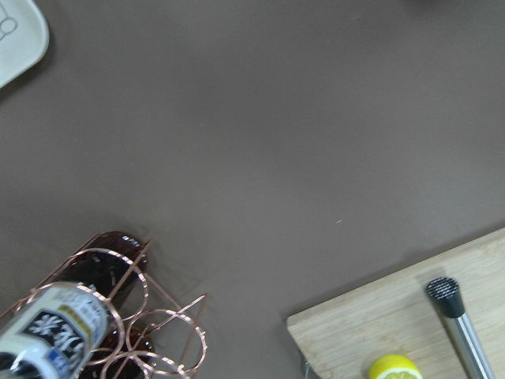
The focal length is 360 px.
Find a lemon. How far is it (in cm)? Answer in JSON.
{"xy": [393, 366], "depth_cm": 43.2}
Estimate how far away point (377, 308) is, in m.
0.426
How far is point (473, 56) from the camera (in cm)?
34.5
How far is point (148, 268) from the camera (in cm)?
42.9
